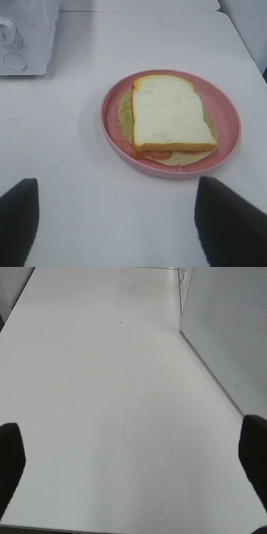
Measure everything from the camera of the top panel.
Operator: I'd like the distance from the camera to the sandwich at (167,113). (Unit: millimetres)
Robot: Roughly 412 mm from the viewpoint.
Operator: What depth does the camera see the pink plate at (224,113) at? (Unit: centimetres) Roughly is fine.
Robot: I'd estimate 46 cm.
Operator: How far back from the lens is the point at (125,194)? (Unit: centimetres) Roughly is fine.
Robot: Maybe 39 cm.
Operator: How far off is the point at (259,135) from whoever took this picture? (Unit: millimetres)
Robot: I'd say 468 mm.
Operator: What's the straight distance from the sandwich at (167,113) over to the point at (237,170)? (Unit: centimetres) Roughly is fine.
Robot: It comes to 13 cm.
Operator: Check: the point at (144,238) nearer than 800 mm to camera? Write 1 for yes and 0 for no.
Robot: 1
